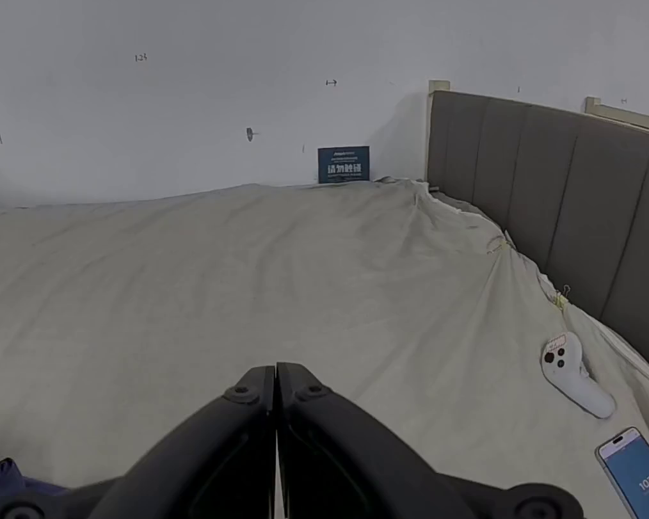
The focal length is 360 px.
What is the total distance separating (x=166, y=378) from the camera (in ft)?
1.41

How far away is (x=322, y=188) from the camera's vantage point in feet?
3.65

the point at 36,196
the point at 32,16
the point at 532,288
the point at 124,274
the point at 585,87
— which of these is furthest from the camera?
the point at 585,87

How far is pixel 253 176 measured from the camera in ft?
3.81

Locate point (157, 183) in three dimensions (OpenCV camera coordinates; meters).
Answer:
(-0.560, -0.246, 1.114)

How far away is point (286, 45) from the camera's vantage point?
98.2cm

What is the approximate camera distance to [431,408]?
15.67 inches

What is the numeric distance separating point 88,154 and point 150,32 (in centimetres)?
46.5

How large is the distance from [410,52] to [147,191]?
100.7 cm

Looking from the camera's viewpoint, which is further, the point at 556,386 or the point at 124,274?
the point at 124,274

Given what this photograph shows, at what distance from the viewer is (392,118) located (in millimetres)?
1147

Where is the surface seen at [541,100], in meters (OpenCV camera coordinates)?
(0.884, -0.590, 1.198)

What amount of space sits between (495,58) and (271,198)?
3.126ft

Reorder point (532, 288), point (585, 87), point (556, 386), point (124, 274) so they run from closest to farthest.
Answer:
point (556, 386), point (532, 288), point (124, 274), point (585, 87)

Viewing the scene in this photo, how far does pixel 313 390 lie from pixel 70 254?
83.4 cm

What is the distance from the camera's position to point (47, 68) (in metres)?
0.85

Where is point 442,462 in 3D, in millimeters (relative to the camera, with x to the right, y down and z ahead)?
(127, 215, 340)

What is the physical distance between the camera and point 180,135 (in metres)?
1.06

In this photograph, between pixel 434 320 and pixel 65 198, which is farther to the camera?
pixel 65 198

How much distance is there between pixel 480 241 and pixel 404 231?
6.71 inches

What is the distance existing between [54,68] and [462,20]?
141.2 cm

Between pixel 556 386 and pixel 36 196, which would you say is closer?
pixel 556 386

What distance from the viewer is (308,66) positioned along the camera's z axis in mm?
1025
